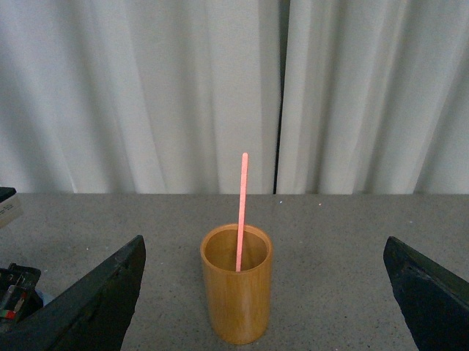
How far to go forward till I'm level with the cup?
128 mm
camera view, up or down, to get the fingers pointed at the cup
Down
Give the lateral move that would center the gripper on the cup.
Left: 5 mm
